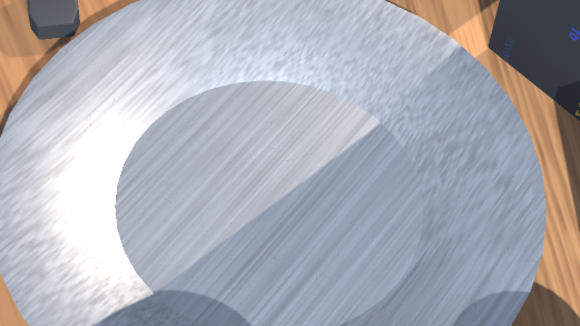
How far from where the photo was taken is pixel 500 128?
0.47m

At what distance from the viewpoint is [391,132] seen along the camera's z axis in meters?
0.48

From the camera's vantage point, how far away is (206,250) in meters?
0.45

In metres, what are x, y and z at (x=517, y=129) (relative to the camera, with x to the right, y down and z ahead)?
(0.077, -0.011, 0.465)

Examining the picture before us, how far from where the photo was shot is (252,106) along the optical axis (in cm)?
48.0

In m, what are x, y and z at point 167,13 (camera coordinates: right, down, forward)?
(-0.043, -0.053, 0.489)

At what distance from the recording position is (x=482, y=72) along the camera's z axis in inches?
18.83

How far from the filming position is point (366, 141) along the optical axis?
47.3 centimetres

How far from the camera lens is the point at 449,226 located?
45.0cm

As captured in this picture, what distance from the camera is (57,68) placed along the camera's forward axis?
0.47 m

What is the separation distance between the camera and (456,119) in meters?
0.47
